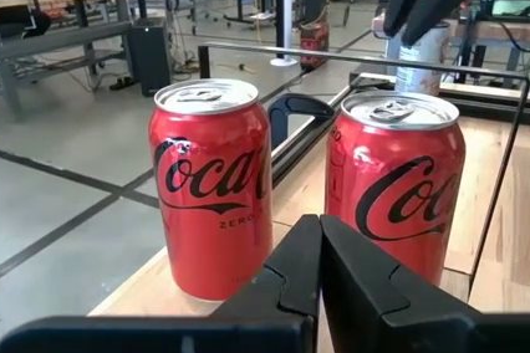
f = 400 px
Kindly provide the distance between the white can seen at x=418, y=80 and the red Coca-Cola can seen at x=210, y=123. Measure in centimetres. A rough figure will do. approximately 39cm
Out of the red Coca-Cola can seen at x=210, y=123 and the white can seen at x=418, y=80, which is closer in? the red Coca-Cola can
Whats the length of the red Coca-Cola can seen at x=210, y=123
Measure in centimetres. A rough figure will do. approximately 13cm
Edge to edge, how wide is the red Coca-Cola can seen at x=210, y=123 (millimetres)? approximately 60mm
